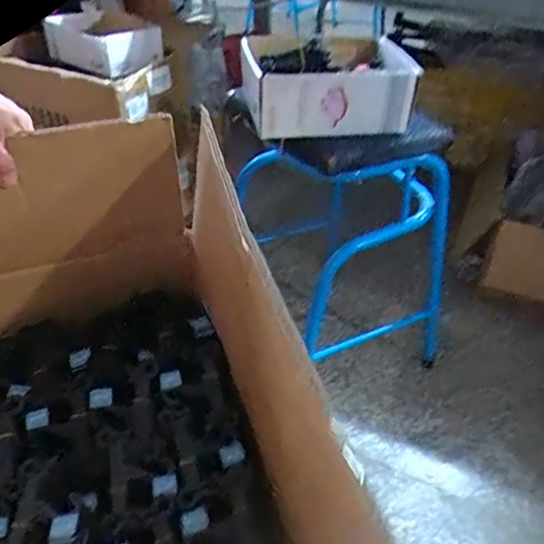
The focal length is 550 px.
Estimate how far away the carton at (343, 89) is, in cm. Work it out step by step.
Endpoints: (242, 82), (423, 73)
Physical span ≈ 26.6 cm
Span in the image = √((423 - 242)² + (82 - 73)²) = 181 px
Depth = focal length × physical span / span in the image = 550 × 26.6 / 181 = 80.8 cm
